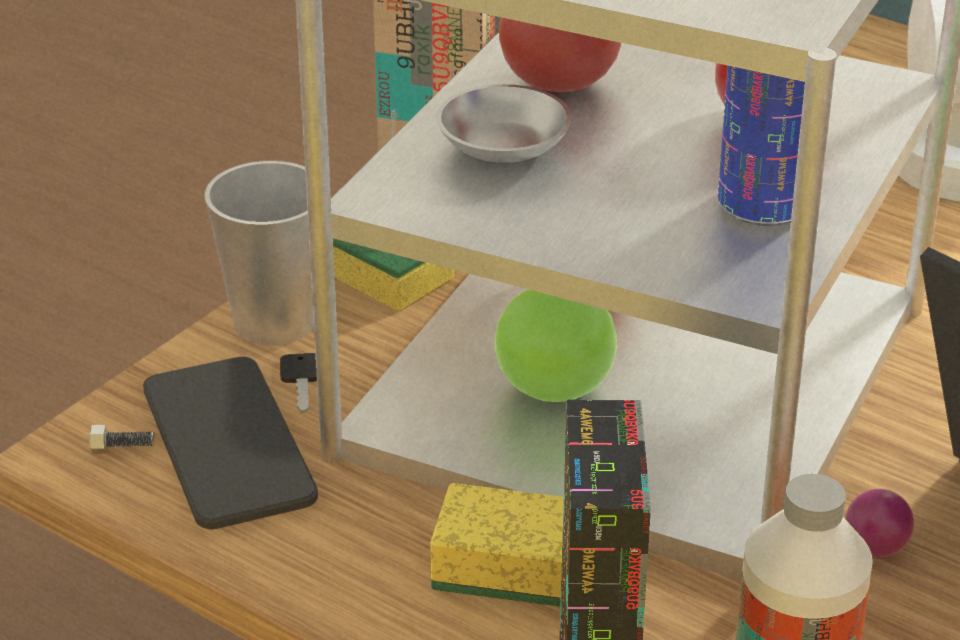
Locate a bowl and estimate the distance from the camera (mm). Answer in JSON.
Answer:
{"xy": [503, 122], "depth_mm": 1262}

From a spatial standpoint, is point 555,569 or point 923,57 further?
point 923,57

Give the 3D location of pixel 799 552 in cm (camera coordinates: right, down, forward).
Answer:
(16.1, 11.7, 104.6)

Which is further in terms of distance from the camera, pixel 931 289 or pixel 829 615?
pixel 931 289

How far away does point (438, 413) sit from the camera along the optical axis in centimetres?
129.8

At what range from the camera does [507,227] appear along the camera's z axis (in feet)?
3.844

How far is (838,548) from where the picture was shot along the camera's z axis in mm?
1047

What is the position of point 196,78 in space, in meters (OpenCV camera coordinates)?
(-0.406, -0.346, 2.973)

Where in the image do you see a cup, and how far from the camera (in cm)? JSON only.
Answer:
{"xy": [264, 249], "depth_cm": 133.1}

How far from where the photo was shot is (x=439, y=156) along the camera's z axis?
123.6cm

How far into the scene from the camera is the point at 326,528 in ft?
4.047

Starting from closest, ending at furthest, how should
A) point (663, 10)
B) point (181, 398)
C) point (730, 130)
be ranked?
point (663, 10) < point (730, 130) < point (181, 398)

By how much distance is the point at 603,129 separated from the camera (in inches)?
49.72

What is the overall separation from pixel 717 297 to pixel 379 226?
198 millimetres

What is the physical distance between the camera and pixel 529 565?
1.163 metres

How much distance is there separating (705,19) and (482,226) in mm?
208

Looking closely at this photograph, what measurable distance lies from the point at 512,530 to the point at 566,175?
211 mm

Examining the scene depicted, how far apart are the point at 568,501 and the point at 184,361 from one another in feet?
1.401

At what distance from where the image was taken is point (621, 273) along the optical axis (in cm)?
113.3
